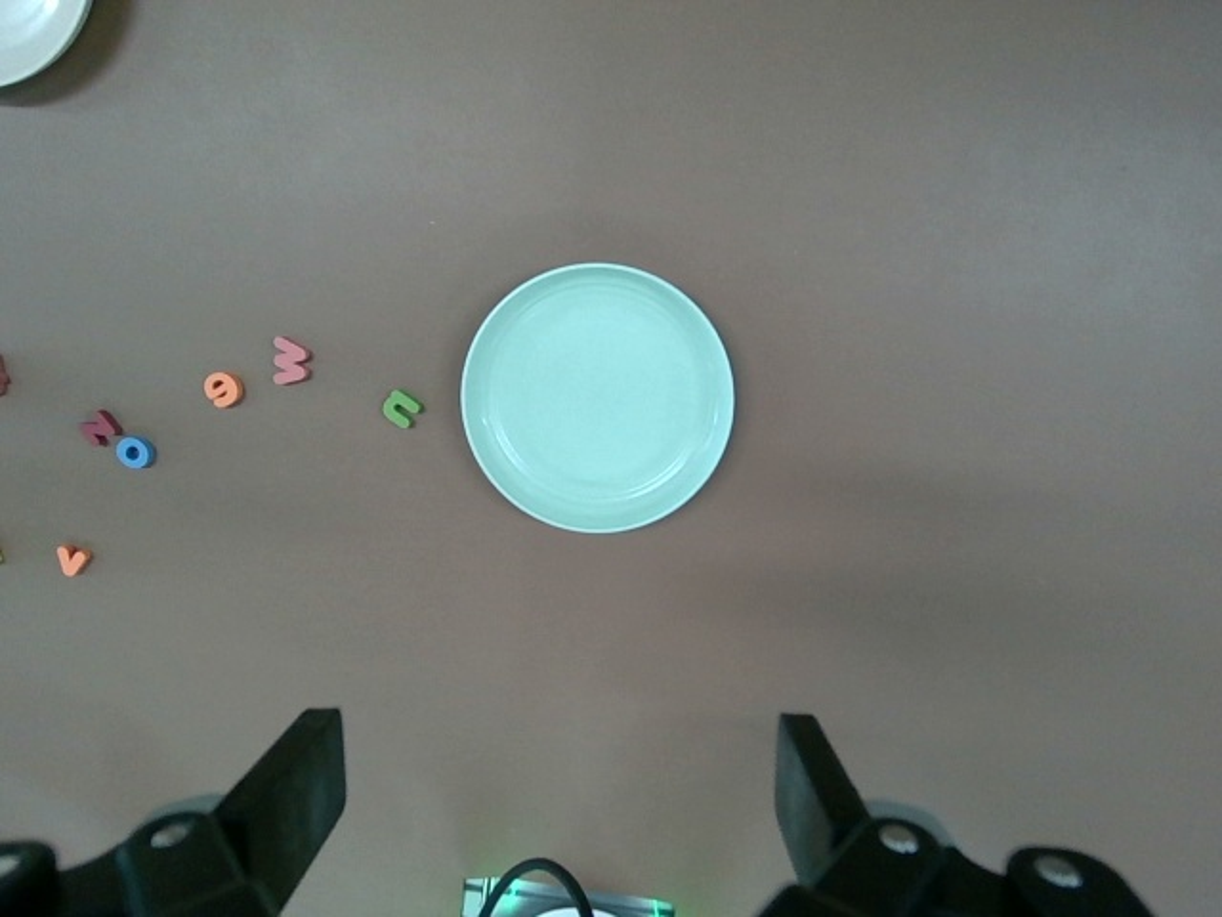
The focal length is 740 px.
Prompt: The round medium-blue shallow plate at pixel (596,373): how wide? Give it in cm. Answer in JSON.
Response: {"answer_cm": 19.8}

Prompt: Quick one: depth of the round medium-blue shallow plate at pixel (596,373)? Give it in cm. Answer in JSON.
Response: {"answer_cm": 55.3}

